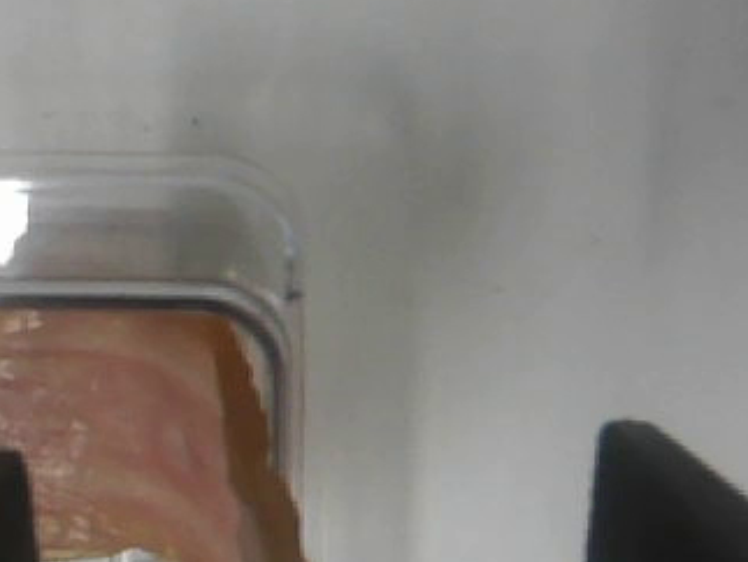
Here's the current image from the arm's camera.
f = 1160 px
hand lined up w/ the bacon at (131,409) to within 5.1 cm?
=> Yes
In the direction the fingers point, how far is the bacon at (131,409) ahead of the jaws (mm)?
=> 42 mm
